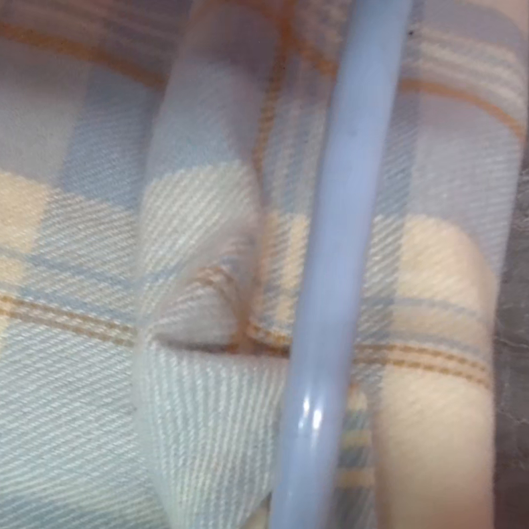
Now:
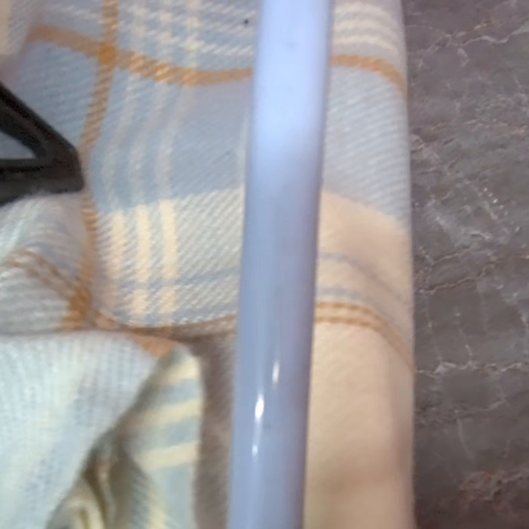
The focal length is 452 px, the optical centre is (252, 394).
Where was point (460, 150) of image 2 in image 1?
out of view
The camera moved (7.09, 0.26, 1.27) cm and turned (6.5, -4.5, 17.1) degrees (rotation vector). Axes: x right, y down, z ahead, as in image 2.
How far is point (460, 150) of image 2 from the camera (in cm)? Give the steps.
In image 1: out of view, so can't triangulate
Depth by eye ≈ 20.2 cm
